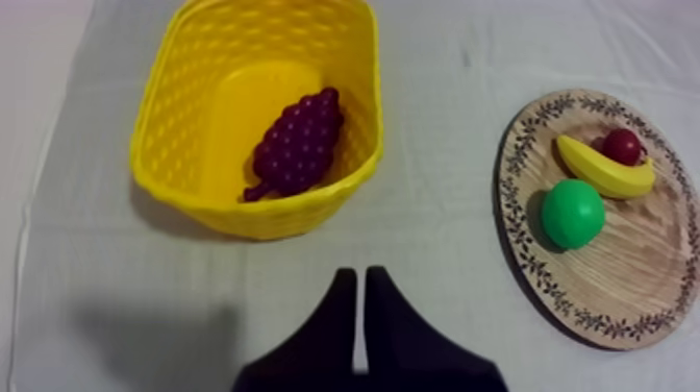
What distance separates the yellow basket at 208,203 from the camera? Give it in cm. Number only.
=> 25.7
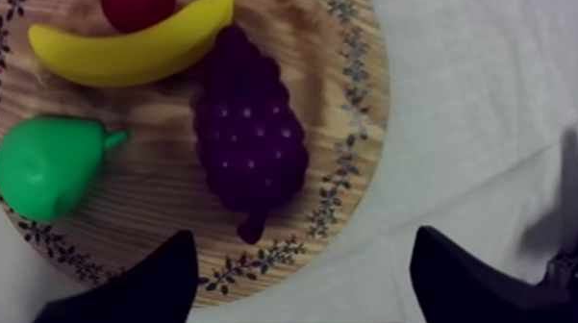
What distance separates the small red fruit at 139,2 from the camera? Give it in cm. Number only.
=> 19.6
